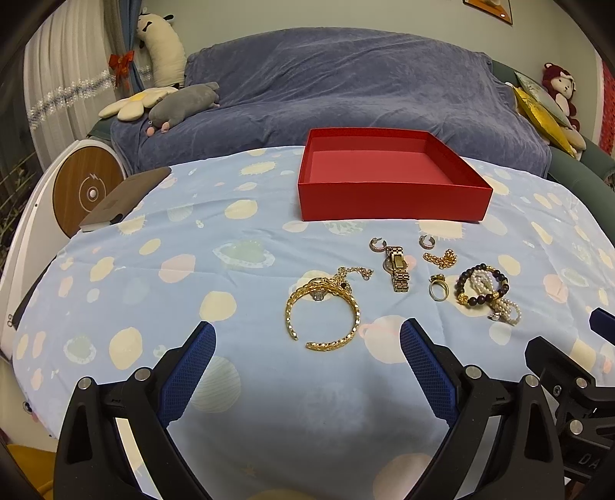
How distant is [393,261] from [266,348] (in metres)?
0.134

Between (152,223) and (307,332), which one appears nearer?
(307,332)

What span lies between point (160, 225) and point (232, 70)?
4.533 ft

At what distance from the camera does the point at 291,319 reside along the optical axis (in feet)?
0.604

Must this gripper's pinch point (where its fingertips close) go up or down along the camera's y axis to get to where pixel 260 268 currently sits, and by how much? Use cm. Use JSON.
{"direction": "up", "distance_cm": 2.5}

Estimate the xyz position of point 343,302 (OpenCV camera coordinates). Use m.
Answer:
(0.029, 0.036, 0.192)

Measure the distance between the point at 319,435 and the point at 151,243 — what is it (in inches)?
11.70

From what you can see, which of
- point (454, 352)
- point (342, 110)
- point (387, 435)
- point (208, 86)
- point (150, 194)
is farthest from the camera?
point (208, 86)

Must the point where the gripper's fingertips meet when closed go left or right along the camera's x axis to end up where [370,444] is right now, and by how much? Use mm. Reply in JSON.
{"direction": "right", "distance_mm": 39}

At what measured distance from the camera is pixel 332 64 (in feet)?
3.056

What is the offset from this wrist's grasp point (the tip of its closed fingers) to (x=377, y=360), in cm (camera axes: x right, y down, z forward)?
(4.9, 3.8, 2.3)

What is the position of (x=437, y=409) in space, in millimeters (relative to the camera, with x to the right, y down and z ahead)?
(48, 56, 66)

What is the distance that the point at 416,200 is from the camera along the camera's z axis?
0.797ft

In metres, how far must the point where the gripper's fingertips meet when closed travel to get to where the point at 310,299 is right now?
0.066

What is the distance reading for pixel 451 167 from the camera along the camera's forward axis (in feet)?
1.036

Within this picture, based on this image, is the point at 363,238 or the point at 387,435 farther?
the point at 363,238

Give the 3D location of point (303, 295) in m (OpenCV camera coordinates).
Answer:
(-0.004, 0.031, 0.200)

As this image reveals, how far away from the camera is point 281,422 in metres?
0.127

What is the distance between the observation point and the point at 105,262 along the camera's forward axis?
25.3 centimetres

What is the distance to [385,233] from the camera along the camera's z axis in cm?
24.9

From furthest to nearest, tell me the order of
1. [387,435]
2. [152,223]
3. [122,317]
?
1. [152,223]
2. [122,317]
3. [387,435]

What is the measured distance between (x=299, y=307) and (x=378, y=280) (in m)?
0.073

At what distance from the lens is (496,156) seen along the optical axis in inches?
28.02

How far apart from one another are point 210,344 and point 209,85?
1.457 metres

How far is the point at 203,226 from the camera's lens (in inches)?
11.18

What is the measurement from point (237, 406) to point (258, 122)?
93.4 cm

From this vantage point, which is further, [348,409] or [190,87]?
[190,87]
